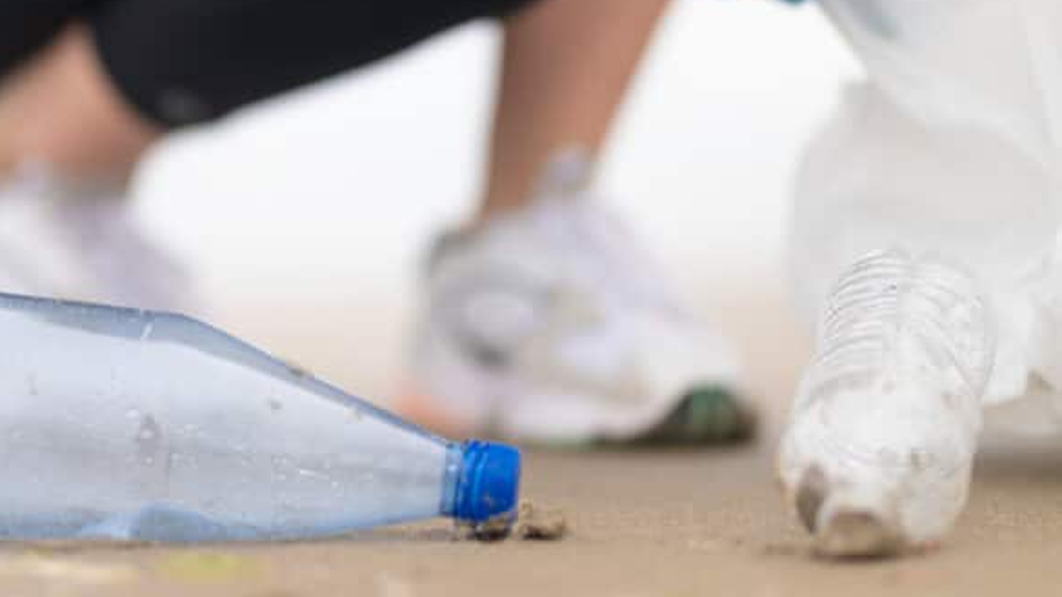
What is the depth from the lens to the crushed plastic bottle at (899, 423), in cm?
264.6
